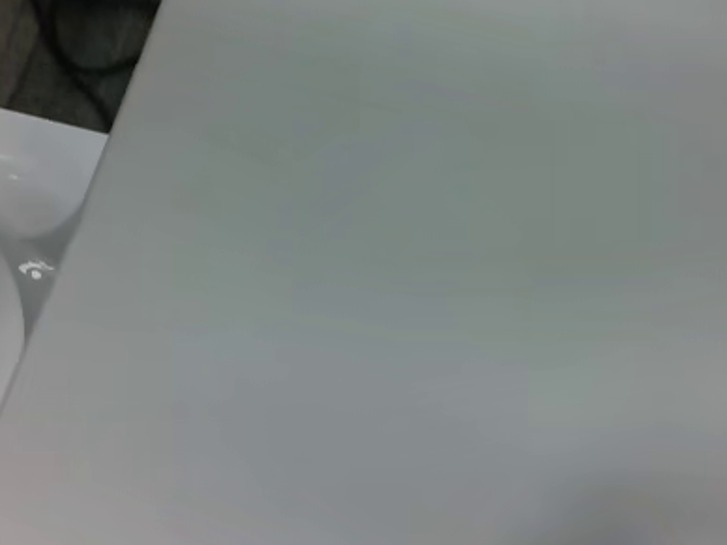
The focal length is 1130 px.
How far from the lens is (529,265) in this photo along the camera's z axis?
0.738 feet

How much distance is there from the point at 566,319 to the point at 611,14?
6.7cm

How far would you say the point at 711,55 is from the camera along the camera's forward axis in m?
0.231

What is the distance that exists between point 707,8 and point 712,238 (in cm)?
5.1

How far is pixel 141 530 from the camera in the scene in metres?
0.223

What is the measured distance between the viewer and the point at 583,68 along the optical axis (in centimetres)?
23.4

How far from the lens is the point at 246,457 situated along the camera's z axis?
224 millimetres

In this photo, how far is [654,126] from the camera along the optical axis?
228 millimetres

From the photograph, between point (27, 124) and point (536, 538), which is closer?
point (536, 538)

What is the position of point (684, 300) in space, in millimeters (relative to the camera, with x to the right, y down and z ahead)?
(62, 5, 218)

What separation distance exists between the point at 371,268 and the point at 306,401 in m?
0.029

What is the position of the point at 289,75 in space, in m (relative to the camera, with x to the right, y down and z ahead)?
(-0.016, -0.043, 0.244)

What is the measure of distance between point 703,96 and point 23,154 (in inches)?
26.40

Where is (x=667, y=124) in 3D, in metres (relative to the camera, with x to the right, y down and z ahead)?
(0.062, -0.030, 0.228)

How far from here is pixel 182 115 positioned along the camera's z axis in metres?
0.245

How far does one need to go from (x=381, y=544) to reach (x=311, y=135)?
0.084 metres

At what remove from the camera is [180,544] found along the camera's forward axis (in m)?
0.221

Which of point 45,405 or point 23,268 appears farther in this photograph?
point 23,268

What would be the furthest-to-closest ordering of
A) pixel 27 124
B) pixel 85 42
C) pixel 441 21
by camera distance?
pixel 85 42 → pixel 27 124 → pixel 441 21

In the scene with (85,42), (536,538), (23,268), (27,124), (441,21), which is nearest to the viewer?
(536,538)

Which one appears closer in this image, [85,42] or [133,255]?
[133,255]

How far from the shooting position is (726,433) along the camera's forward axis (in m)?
0.210

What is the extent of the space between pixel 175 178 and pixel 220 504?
6.8 cm
